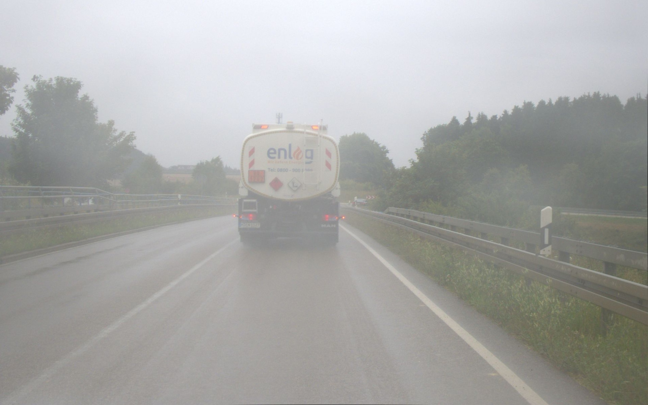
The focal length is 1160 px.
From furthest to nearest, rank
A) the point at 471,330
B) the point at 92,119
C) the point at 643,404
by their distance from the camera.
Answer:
the point at 92,119 → the point at 471,330 → the point at 643,404

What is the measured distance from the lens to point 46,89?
6057 centimetres

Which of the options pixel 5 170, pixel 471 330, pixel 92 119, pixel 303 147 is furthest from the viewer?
pixel 92 119

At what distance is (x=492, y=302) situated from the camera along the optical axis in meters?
14.3

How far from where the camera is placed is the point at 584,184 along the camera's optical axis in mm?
13259

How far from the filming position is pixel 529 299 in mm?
12531

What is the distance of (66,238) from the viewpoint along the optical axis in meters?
28.5

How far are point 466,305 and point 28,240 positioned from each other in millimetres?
13615

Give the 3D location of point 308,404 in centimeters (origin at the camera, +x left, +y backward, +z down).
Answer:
(9, -799, 141)

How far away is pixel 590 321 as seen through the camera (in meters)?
11.7

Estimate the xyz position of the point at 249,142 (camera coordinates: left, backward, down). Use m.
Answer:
(1.69, -27.23, -1.30)

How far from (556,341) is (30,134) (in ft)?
175

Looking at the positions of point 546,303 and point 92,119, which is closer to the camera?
point 546,303

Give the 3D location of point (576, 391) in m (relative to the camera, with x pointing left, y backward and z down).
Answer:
(-1.89, -8.57, 1.42)

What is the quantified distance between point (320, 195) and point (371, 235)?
1.52 meters

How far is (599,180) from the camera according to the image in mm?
13214

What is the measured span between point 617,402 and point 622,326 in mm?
3219

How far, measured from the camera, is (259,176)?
27.5 metres

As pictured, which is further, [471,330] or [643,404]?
[471,330]

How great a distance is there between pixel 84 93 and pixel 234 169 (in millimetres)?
35583

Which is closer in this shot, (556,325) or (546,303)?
(556,325)

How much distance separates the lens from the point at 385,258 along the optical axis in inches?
1076

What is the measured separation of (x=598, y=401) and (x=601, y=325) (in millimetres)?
3440
